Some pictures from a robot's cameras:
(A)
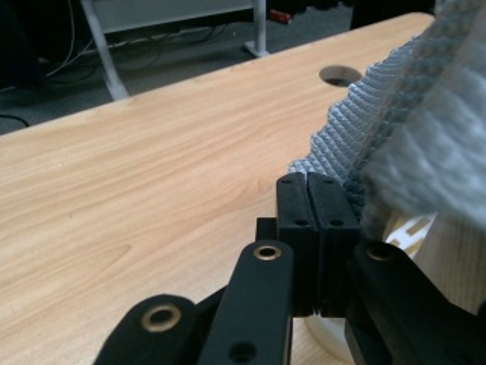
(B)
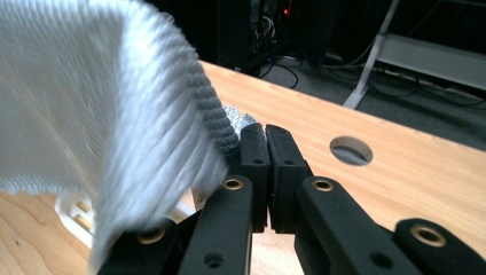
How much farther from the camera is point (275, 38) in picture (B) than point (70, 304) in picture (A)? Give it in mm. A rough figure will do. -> 1519 mm
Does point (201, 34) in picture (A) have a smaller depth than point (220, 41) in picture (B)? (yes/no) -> no
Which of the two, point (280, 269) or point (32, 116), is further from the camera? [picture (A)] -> point (32, 116)
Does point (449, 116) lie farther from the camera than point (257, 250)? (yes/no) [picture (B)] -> yes
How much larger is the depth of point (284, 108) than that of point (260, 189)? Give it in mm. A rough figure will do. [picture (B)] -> 275 mm
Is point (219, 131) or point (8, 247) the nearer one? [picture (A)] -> point (8, 247)
